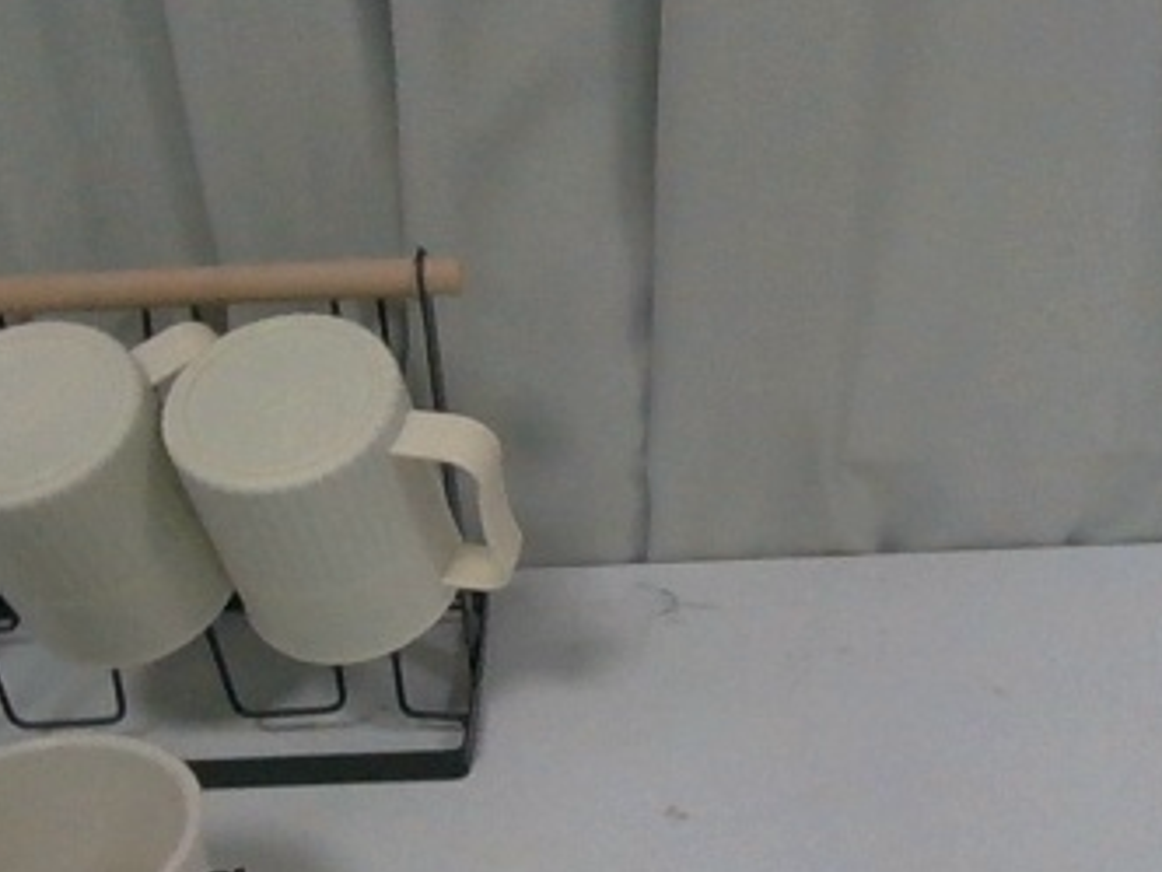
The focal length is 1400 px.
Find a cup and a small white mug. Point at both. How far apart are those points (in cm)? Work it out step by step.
Cup: pixel (306, 453), depth ≈ 41.6 cm
Small white mug: pixel (15, 866), depth ≈ 40.8 cm
Offset in the image plane ≈ 14.8 cm
Depth offset = 41.6 − 40.8 = 0.8 cm
Distance = √(offset in the image plane² + depth offset²) = √(14.8² + 0.8²) = 14.8 cm
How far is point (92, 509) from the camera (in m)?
0.42
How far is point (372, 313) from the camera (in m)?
0.50
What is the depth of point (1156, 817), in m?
0.49
